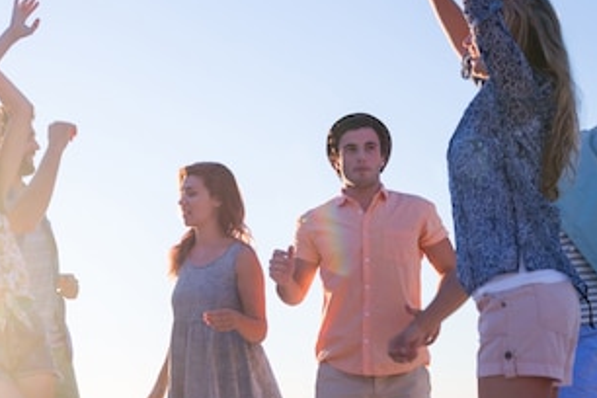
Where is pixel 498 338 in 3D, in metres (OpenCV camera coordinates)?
(0.56, 0.39, 2.94)

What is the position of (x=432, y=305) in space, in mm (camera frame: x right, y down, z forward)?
(422, 340, 3311)

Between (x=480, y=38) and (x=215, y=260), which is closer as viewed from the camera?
(x=480, y=38)

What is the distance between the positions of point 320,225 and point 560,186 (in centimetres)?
133

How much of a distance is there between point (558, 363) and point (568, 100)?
774 millimetres

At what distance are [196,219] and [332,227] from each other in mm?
723

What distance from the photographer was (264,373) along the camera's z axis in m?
4.79

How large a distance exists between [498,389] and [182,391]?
6.98 ft

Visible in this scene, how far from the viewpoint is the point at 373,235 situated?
4514mm

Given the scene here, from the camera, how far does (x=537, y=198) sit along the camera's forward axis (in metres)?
3.05

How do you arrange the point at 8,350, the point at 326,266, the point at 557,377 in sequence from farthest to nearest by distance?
1. the point at 326,266
2. the point at 8,350
3. the point at 557,377

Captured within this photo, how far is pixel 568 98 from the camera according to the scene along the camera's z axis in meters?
3.13

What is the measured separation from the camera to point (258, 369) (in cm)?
476

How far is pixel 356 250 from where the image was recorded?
4513 millimetres

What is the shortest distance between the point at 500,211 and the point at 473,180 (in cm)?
13

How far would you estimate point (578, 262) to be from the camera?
3.92 metres

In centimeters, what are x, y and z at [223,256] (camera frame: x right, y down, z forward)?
(-36, 27, 486)

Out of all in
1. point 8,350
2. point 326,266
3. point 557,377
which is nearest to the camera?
point 557,377

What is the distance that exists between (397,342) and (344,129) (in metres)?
1.71

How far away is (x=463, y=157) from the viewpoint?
3105 millimetres

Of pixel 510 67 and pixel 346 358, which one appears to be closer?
pixel 510 67

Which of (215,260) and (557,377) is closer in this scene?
(557,377)

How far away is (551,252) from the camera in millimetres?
3003
